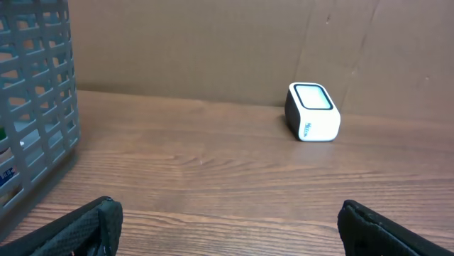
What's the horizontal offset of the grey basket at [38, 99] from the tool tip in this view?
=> From here, 20.2 centimeters to the left.
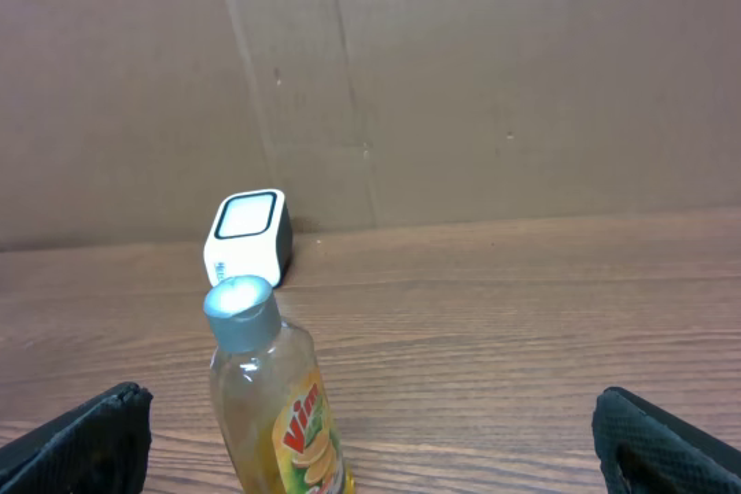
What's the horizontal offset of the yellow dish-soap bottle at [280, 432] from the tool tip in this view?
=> From here, 5.0 centimeters to the left.
